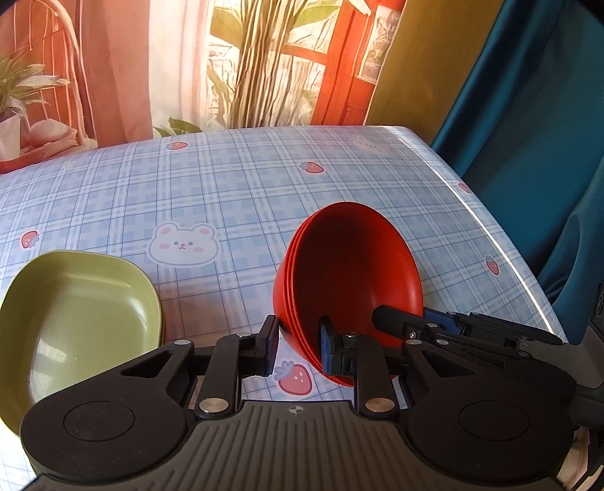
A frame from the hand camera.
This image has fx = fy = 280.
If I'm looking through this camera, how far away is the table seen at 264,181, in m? 0.301m from the camera.
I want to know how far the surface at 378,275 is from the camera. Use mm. It's roughly 217mm from the lens.
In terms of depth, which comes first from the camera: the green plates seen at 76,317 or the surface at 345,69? Pretty sure it's the green plates seen at 76,317.
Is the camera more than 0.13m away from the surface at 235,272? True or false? True
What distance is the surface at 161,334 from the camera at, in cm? It's roughly 14.2cm from the lens.
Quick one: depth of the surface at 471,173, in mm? Depth: 458mm.
